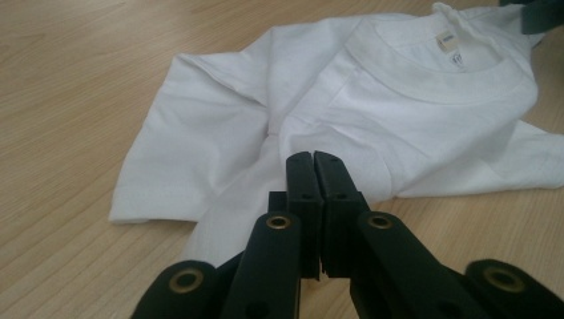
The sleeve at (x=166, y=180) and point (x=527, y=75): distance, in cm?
Just about 21.9 cm.
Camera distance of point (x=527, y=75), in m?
Somewhere near 0.169 m.
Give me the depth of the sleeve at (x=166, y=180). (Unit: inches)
About 6.3 in from the camera.
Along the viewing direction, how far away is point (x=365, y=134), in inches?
Somewhere near 5.8 in.
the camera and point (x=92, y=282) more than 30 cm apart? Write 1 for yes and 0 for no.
0
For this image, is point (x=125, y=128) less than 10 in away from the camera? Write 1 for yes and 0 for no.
1
